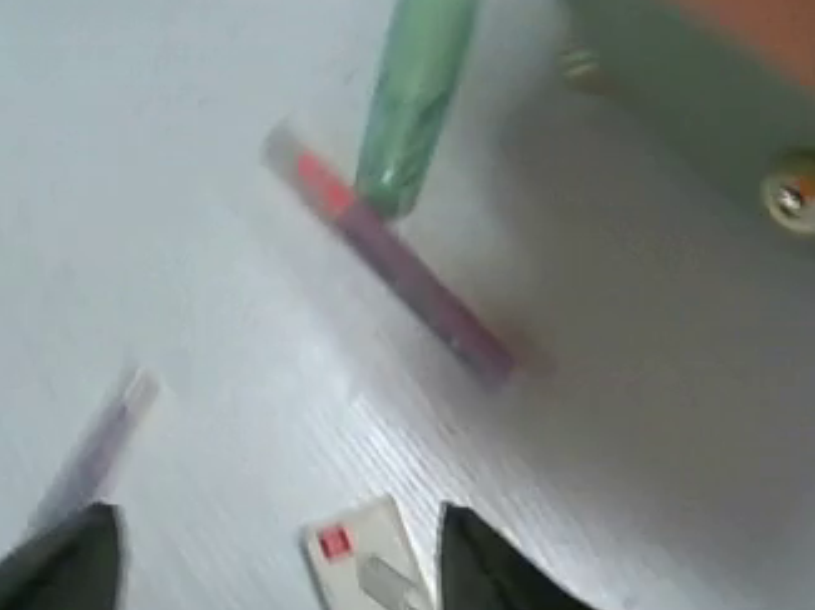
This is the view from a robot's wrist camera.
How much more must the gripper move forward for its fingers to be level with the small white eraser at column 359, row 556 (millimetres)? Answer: 80 millimetres.
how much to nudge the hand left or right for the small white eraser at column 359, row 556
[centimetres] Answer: 1.8 centimetres right.
